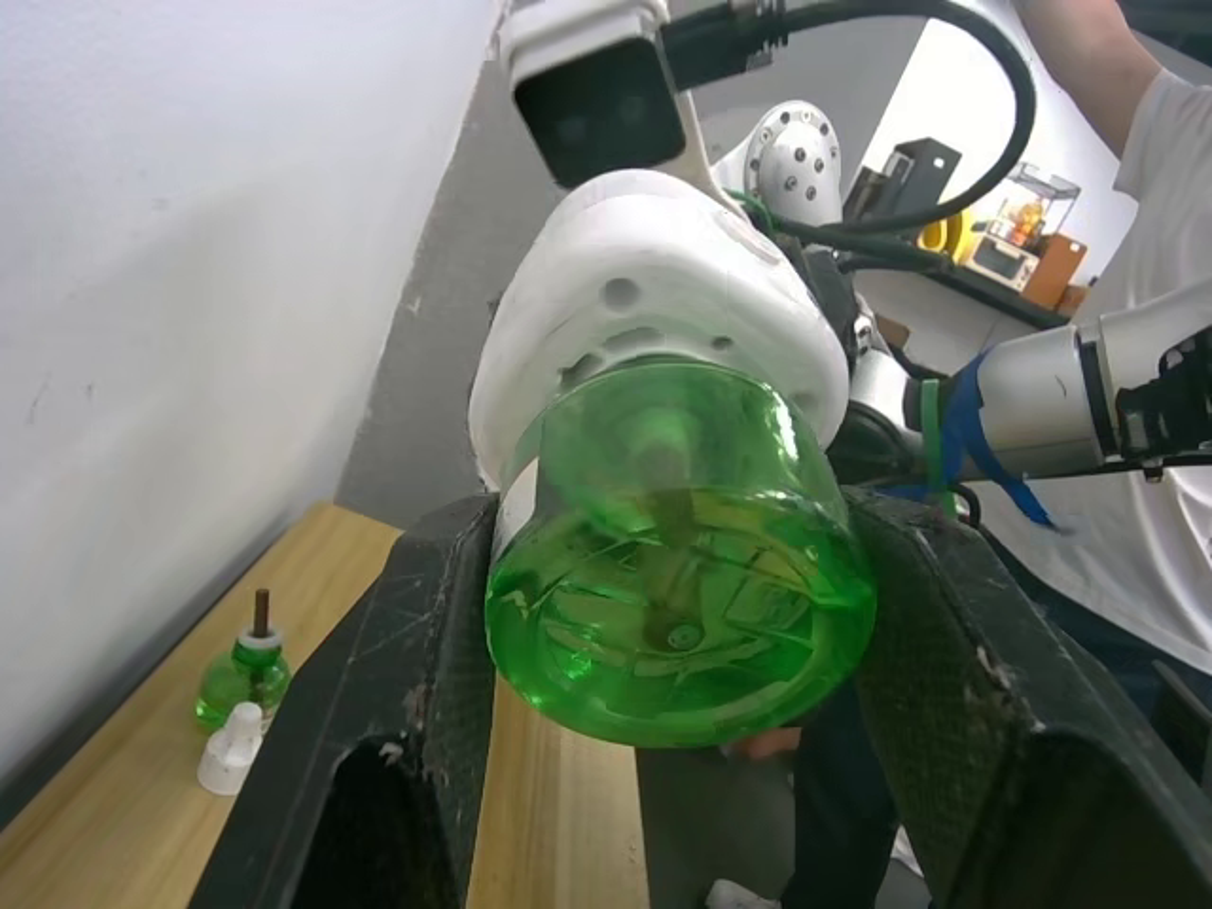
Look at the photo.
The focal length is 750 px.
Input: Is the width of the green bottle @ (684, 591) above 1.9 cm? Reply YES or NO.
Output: YES
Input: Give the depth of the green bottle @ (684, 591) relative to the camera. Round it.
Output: 3 in
